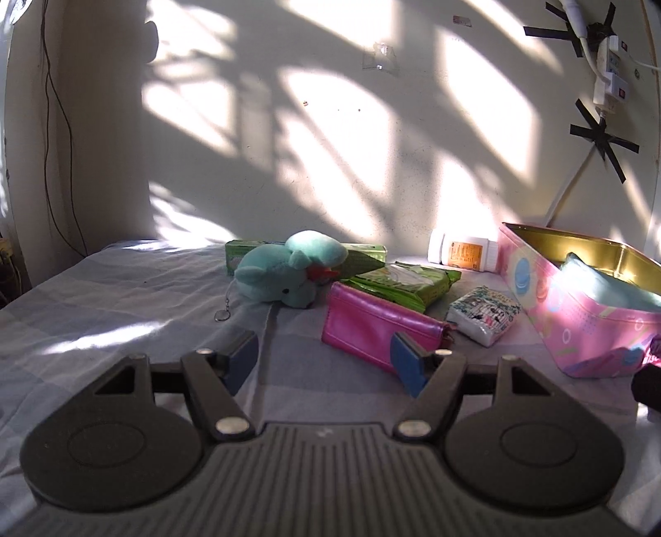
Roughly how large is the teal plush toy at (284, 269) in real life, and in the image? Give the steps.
Physical span ≈ 8.7 cm
Edge pixels: (261, 301), (314, 231)
Apparent span = √((314 - 261)² + (301 - 231)²) = 88 px
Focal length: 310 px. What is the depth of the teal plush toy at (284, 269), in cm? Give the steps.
Distance = focal length · physical span / apparent span = 310 · 8.7 / 88 = 30.6 cm
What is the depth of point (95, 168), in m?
0.453
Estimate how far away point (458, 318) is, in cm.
26.3
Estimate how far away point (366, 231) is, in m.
0.474
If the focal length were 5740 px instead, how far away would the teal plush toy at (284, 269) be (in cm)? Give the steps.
Distance = focal length · physical span / apparent span = 5740 · 8.7 / 88 = 567.5 cm
